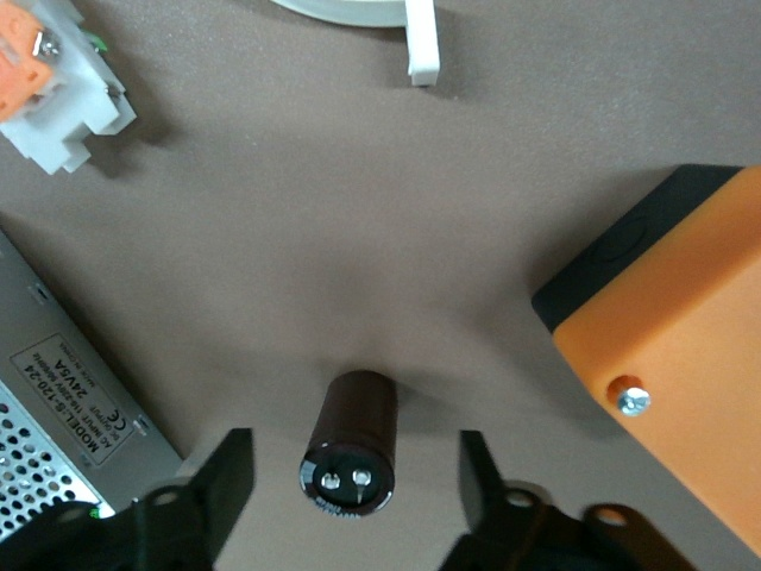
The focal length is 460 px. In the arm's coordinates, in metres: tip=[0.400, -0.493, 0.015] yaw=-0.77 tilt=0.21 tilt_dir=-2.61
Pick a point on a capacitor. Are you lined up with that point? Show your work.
Capacitor: pixel (348, 443)
Spot straight below the gripper: (355, 464)
Offset right in the picture: about 0.002 m
Offset up in the picture: about 0.024 m
Picture right, in the arm's axes = (cos(yaw), sin(yaw)) = (cos(-0.77), sin(-0.77)) = (0.718, -0.696)
Picture up, in the arm's axes = (-sin(yaw), cos(yaw)) = (0.696, 0.718)
Move = offset right * picture right + offset up * picture up = 0.002 * (0.718, -0.696) + 0.024 * (0.696, 0.718) = (0.018, 0.016) m
Goal = tip + move = (0.400, -0.493) + (0.018, 0.016) = (0.418, -0.477) m
Length of the move = sqrt(0.018^2 + 0.016^2) = 0.024 m
Lined up (within 0.02 m)? 0.024 >= 0.02, so no
